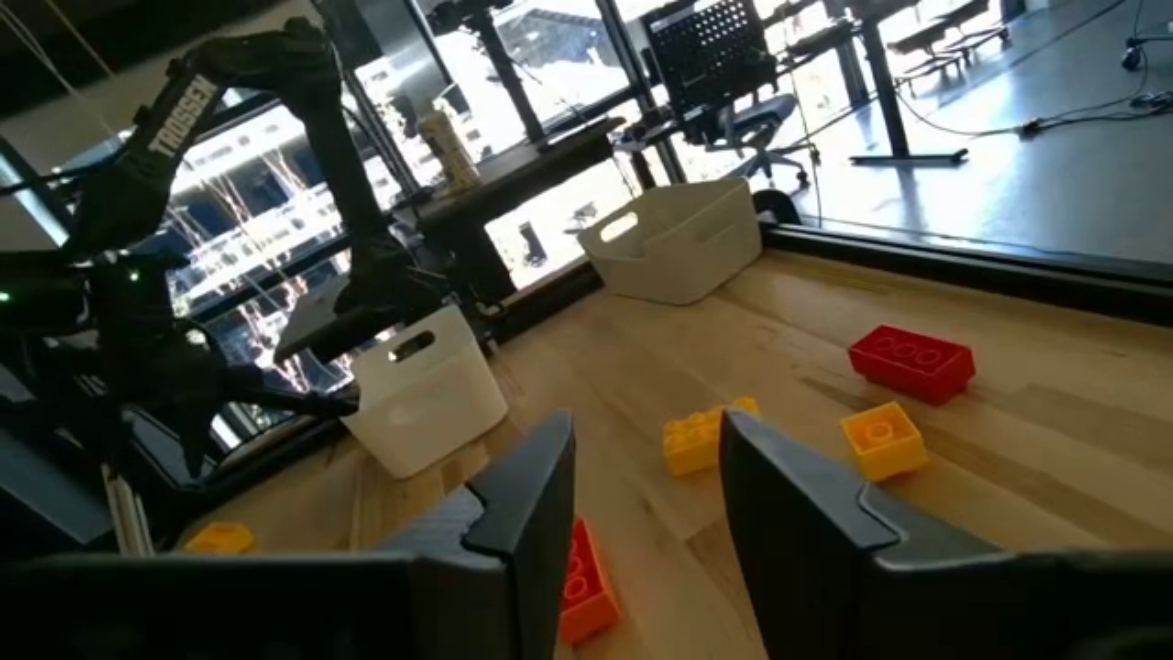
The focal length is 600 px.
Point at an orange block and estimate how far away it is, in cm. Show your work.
Location: (886, 439)
Edges: (854, 452), (919, 430)
Size in the image = √((919 - 854)² + (452 - 430)²) = 69 px
Physical size ≈ 3.3 cm
Depth = focal length · physical size / size in the image = 600 · 3.3 / 69 = 28.7 cm
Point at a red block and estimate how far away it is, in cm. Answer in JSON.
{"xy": [922, 365], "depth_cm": 33.9}
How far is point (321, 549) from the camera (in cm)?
50.0
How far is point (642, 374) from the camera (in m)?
0.523
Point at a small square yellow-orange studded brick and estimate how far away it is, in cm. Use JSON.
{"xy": [226, 538], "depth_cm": 55.7}
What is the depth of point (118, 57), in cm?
265.7
